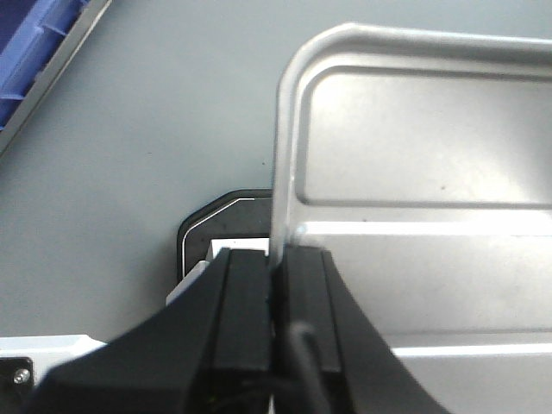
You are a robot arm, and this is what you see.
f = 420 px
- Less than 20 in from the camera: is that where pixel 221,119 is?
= nope
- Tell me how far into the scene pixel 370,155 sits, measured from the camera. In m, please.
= 0.156
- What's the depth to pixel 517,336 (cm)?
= 18.4
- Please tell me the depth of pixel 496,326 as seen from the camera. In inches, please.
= 7.2
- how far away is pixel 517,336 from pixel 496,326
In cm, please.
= 1.2
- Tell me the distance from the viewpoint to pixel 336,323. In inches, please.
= 3.6
